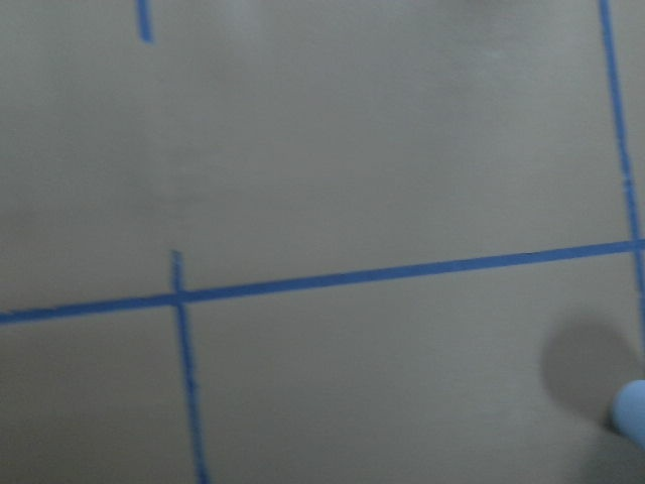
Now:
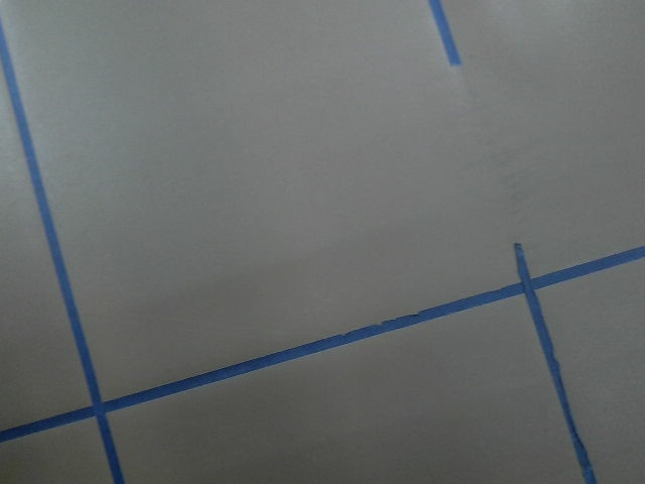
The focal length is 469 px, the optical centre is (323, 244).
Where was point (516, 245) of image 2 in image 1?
[173, 252]
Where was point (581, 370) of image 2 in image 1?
[215, 394]
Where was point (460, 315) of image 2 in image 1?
[97, 316]
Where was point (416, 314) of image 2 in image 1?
[50, 308]
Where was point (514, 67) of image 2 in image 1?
[211, 59]
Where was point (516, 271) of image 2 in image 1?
[167, 279]
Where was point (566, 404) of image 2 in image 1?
[193, 428]
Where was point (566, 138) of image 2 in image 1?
[250, 149]
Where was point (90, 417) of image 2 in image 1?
out of view
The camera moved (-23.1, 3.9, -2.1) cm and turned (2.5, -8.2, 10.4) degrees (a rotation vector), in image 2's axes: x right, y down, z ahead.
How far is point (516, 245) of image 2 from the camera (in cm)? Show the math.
Match in image 1: (173, 252)
Lens distortion: small
With the camera's turn undone = (173, 252) rotated by (-2.5, 8.2, -10.4) degrees = (249, 292)
Disparity in x = 249 − 516 = -267 px
Pixels from centre = 249 − 323 = -74 px
Depth = (focal length × move right − pixels from centre × move ahead) ÷ disparity = (469 × (-23.1) − (-74) × (-2.1)) ÷ (-267) = (-10833.9 − 155.4) ÷ (-267) = -10989.3 ÷ (-267) = 41.2 cm
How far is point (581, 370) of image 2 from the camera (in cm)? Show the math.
Match in image 1: (215, 394)
Lens distortion: small
With the camera's turn undone = (215, 394) rotated by (-2.5, 8.2, -10.4) degrees = (313, 425)
Disparity in x = 313 − 581 = -268 px
Pixels from centre = 313 − 323 = -10 px
Depth = (focal length × move right − pixels from centre × move ahead) ÷ disparity = (469 × (-23.1) − (-10) × (-2.1)) ÷ (-268) = (-10833.9 − 21) ÷ (-268) = -10854.9 ÷ (-268) = 40.5 cm
